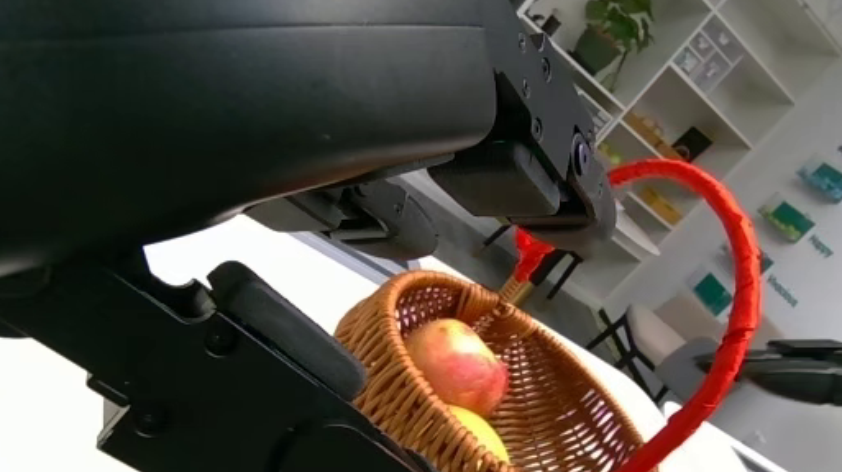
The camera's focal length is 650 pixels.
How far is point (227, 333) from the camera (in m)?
0.084
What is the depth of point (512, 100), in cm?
11.6
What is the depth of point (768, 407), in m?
2.962
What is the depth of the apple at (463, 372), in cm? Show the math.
True span ~ 5.7 cm
Endpoints: (422, 327), (495, 407)
Span in the image = sqrt((495 - 422)**2 + (407 - 327)**2) = 108 px
Distance from the camera = focal length * true span / span in the image = 650 * 5.7 / 108 = 34.3 cm
